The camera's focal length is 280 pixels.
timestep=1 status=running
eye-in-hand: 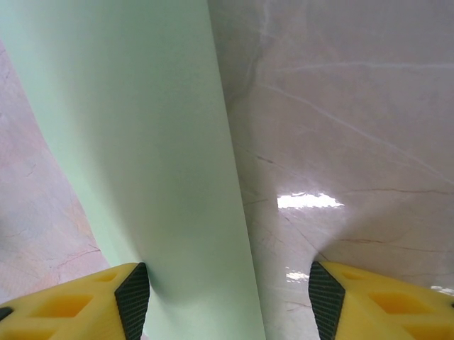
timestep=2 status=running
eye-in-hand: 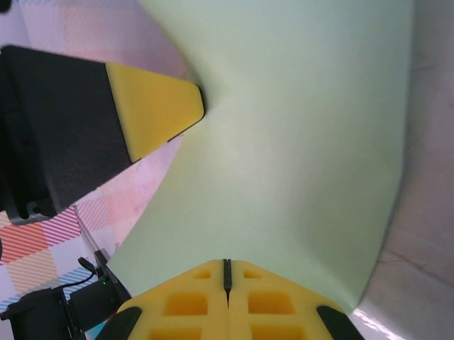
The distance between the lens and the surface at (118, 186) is 280 mm.
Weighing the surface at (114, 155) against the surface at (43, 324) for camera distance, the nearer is the surface at (114, 155).
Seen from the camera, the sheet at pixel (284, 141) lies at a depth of 93 mm.
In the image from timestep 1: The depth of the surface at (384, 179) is 68 mm.
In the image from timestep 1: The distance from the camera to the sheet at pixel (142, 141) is 92 mm.
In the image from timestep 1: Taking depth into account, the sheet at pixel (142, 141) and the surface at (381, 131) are 69 mm apart.
